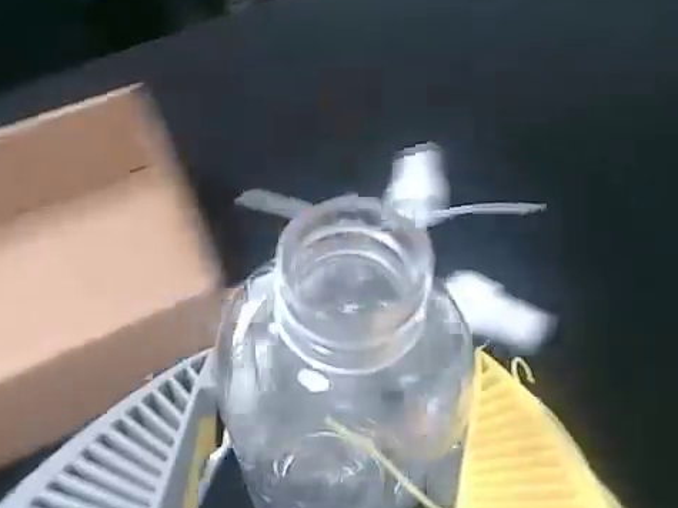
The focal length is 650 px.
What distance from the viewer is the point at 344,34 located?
1.528 feet

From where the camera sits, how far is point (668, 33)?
0.43m

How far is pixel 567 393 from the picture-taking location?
0.908 ft

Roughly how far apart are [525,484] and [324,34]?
42.4 cm

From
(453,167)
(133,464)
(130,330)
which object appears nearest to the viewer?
(133,464)

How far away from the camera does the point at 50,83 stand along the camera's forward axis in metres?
0.47

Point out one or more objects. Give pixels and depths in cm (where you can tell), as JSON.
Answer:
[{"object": "box", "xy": [43, 381], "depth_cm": 23.7}, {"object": "open-necked bottle", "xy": [347, 327]}]

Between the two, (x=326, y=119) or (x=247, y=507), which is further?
(x=326, y=119)

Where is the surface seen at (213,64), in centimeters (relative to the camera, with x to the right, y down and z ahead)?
(-9.0, -13.6, 46.0)

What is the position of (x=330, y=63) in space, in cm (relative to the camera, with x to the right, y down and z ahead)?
(-0.6, -13.1, 44.5)

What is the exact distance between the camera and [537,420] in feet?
0.34

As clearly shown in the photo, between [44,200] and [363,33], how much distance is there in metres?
0.25

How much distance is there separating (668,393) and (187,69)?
0.36m

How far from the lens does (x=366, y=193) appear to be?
1.186 ft

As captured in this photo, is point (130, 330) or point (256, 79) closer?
point (130, 330)

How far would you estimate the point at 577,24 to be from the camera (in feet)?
1.46

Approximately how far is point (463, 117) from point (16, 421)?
29.1 centimetres

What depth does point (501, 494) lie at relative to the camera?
0.295ft
